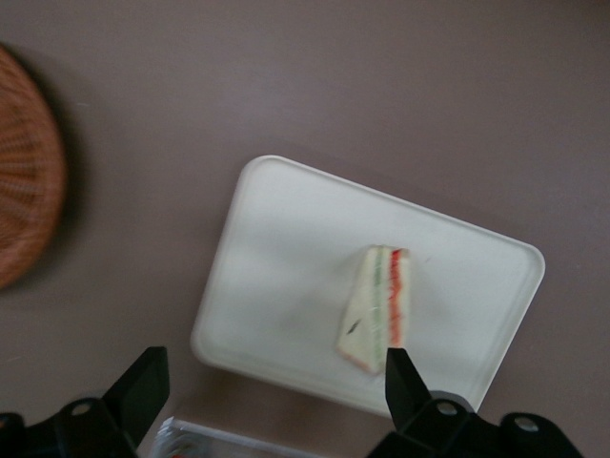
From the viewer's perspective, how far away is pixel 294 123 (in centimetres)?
41.2

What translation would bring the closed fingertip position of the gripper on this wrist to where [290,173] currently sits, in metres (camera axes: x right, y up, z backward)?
(-0.008, 0.121, -0.257)

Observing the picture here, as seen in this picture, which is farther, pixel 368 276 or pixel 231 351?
pixel 231 351

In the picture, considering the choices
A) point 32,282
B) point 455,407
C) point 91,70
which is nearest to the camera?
point 455,407

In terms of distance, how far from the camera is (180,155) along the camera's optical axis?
415mm

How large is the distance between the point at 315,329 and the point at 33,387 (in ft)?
1.197

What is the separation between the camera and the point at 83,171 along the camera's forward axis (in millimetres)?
414

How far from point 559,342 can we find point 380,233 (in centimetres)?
27.8

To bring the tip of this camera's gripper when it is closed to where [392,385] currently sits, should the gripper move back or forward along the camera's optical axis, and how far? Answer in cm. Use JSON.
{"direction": "back", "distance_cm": 2.6}

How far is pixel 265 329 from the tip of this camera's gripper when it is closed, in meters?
0.304

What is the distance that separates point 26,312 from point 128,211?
0.598 feet

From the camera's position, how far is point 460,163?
0.425m

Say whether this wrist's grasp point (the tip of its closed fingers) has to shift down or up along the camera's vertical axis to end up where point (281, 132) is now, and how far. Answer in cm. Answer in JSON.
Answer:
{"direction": "up", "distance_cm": 16.6}

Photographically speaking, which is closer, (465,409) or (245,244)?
(465,409)

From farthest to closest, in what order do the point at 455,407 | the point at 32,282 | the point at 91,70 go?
the point at 32,282, the point at 91,70, the point at 455,407

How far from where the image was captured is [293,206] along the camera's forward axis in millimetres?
428

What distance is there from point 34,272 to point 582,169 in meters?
0.657

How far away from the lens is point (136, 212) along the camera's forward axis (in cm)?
42.6

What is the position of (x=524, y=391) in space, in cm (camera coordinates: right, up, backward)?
(28.6, -20.8, -48.4)

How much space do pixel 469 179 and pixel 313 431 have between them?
14.87 inches

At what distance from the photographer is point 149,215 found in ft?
1.402

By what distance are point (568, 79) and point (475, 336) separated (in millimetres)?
316

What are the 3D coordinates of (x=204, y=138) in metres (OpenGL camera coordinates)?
(-0.115, 0.106, -0.413)

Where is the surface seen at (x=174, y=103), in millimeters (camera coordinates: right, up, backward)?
(-146, 143, -405)

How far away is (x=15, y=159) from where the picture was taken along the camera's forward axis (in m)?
0.399

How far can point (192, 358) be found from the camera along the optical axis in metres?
0.465

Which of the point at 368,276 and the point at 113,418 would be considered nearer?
the point at 113,418
